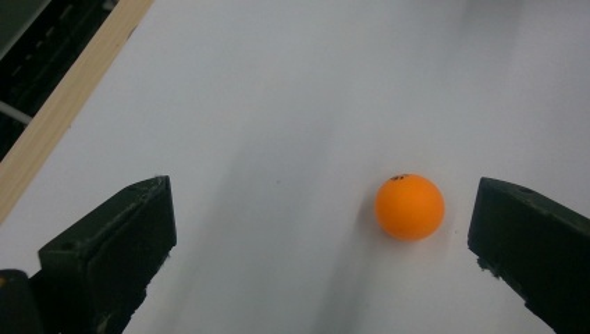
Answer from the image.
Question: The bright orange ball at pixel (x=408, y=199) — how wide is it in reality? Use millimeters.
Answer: 38 mm

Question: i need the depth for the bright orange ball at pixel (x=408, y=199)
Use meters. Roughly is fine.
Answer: 0.17 m

